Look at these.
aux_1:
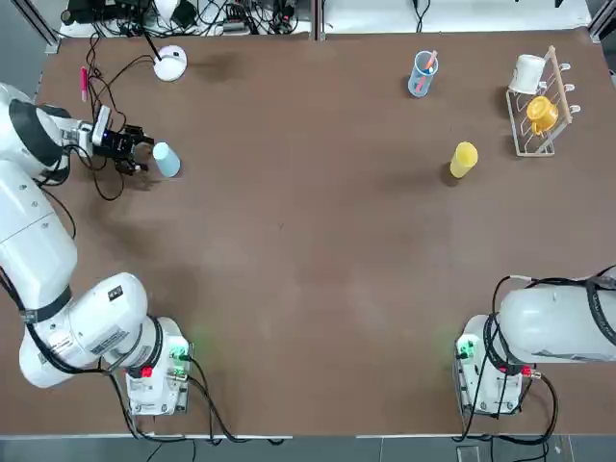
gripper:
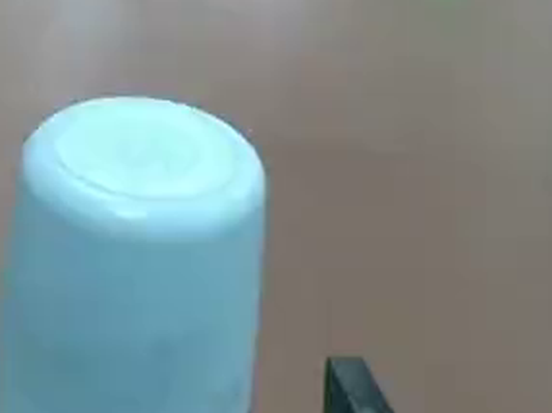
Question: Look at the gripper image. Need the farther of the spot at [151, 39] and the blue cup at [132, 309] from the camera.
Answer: spot at [151, 39]

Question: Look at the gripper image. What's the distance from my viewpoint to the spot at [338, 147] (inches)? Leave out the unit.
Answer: 15

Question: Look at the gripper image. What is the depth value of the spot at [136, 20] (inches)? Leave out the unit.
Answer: 18

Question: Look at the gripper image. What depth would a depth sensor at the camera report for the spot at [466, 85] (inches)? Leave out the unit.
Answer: 18

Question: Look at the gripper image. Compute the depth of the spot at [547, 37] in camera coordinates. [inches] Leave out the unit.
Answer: 22

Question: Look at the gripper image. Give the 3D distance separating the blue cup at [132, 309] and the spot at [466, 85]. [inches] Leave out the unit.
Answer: 14

